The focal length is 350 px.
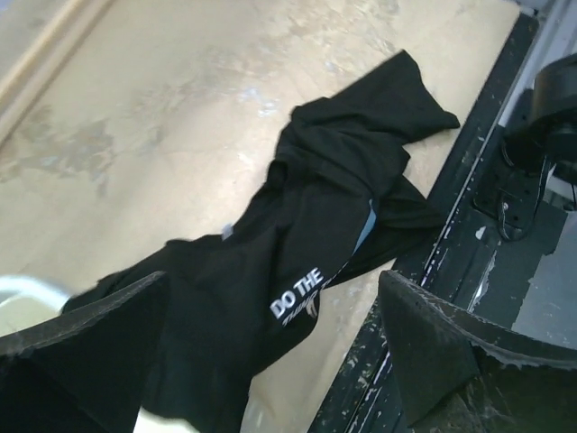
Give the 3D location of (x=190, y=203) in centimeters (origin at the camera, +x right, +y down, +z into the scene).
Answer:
(-13.2, -2.1, 45.1)

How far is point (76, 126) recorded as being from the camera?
0.482 metres

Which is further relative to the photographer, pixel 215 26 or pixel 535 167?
pixel 215 26

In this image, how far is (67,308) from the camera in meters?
0.215

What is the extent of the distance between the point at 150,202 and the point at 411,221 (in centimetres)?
33.0

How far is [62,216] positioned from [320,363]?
0.371 m

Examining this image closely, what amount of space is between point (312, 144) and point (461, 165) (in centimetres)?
20.6

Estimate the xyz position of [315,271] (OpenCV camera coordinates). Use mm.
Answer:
(21, 48, 322)

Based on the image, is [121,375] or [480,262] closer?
[121,375]

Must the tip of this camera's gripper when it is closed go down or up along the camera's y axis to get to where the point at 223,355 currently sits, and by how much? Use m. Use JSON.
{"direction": "down", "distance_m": 0.061}

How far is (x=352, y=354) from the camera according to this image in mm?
402

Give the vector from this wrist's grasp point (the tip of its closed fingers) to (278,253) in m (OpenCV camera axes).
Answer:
(-0.006, 0.007, 0.185)

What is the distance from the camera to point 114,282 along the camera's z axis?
0.240 meters

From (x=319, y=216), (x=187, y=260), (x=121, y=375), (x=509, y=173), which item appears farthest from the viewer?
(x=509, y=173)

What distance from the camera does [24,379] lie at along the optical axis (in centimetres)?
6.6

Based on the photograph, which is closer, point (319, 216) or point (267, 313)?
point (267, 313)

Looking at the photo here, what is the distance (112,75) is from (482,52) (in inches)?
21.54

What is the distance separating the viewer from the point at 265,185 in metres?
0.425

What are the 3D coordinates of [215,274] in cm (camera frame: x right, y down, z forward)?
(-6.3, 4.4, 28.1)

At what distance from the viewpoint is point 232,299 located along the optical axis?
0.265 metres

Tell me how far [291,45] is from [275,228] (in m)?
0.318

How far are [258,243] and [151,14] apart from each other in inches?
17.19

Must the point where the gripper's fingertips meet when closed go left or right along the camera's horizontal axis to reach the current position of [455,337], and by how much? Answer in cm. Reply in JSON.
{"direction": "right", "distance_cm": 4.6}

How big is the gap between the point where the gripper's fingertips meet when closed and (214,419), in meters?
0.114

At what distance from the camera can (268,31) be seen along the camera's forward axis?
0.526 m

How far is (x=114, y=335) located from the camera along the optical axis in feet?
0.327

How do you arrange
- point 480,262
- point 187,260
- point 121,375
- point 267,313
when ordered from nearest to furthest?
point 121,375 < point 267,313 < point 187,260 < point 480,262
